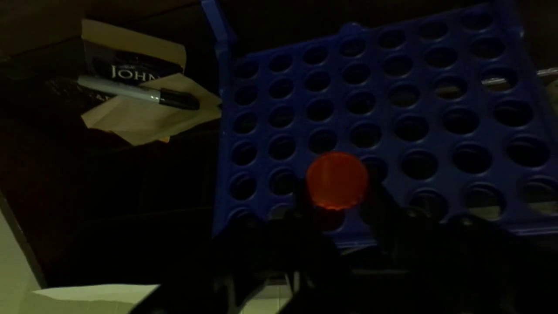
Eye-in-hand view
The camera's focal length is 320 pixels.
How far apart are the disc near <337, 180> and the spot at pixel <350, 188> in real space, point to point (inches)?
Straight line: 0.3 inches.
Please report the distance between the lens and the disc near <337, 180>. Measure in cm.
Around 15.8 centimetres.
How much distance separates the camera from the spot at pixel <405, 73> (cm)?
The depth is 27.2 centimetres.
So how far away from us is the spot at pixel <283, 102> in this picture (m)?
0.284 metres from the camera.
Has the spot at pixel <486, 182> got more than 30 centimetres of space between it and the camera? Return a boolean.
false
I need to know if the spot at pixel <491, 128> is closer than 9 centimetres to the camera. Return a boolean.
false
